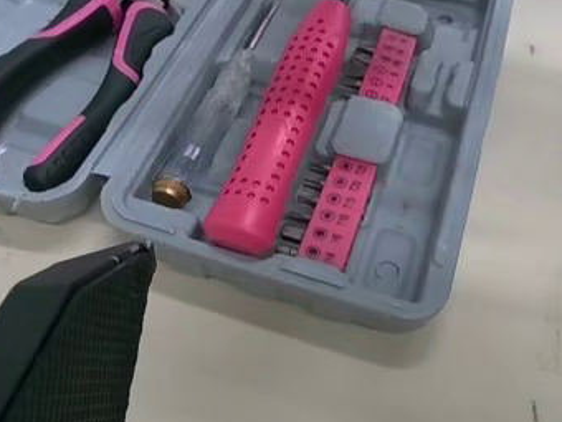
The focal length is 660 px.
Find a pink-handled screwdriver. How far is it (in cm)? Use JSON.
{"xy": [245, 215], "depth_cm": 21.6}
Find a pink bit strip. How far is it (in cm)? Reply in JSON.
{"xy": [47, 153], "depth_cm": 22.9}
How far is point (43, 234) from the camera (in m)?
0.229
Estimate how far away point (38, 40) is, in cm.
26.0
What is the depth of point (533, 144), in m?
0.275
